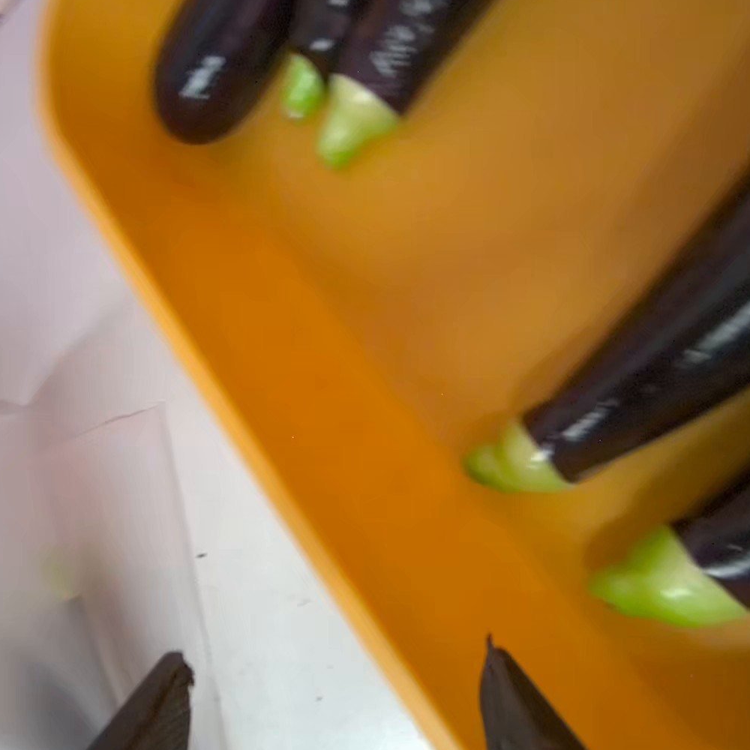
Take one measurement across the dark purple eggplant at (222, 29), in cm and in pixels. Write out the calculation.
Real span ≈ 4.2 cm
Edge pixels: (179, 11), (279, 55)
Span in the image = √((279 − 179)² + (55 − 11)²) = 109 px
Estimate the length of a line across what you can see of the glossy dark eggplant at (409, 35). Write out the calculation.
Real span ≈ 2.9 cm
Edge pixels: (370, 4), (442, 61)
Span in the image = √((442 − 370)² + (61 − 4)²) = 92 px
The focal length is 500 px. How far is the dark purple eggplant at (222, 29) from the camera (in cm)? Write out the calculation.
Depth = focal length × real span ÷ span in the image = 500 × 4.2 ÷ 109 = 19.3 cm
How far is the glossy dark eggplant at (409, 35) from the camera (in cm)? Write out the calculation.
Depth = focal length × real span ÷ span in the image = 500 × 2.9 ÷ 92 = 15.8 cm
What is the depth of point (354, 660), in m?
0.205
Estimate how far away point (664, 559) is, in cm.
13.1
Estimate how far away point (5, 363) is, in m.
0.326
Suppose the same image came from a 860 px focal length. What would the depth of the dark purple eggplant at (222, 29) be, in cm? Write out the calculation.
Depth = focal length × real span ÷ span in the image = 860 × 4.2 ÷ 109 = 33.1 cm
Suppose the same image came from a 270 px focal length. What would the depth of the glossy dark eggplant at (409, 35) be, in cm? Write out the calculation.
Depth = focal length × real span ÷ span in the image = 270 × 2.9 ÷ 92 = 8.5 cm
